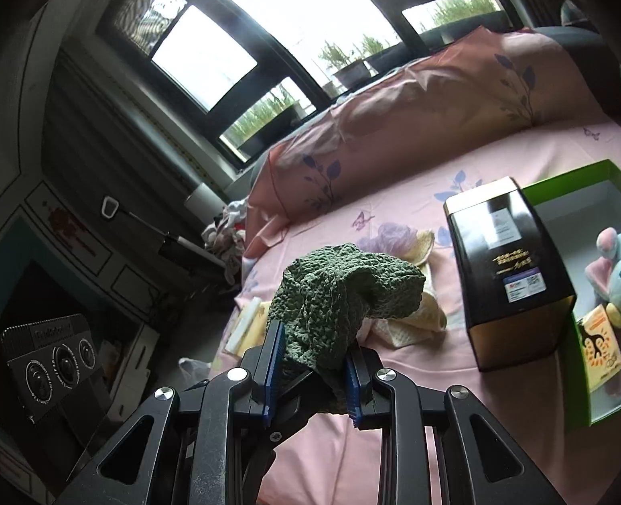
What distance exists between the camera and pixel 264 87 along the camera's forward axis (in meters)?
1.063

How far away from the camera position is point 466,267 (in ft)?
0.542

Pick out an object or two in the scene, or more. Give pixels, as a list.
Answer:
- green-rimmed open box [568, 178]
- yellow card [600, 343]

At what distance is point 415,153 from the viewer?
1.658 feet

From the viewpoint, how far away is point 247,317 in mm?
441

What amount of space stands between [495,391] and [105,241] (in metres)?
2.735

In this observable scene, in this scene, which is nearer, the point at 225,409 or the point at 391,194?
the point at 225,409

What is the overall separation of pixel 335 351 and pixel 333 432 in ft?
0.795

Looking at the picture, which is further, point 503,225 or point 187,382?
point 187,382

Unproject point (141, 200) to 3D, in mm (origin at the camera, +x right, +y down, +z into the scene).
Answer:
(-1188, -383, 1429)

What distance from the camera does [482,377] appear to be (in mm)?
186

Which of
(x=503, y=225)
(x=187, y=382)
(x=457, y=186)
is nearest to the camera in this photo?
(x=503, y=225)

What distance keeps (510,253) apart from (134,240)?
233.5 centimetres

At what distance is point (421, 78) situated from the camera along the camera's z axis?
43.7 centimetres

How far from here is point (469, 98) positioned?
1.274 feet

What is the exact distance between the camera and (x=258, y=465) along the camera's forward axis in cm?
5.8

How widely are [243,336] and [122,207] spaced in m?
1.235

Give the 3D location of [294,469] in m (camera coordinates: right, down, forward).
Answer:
(-0.020, 0.281, 0.230)
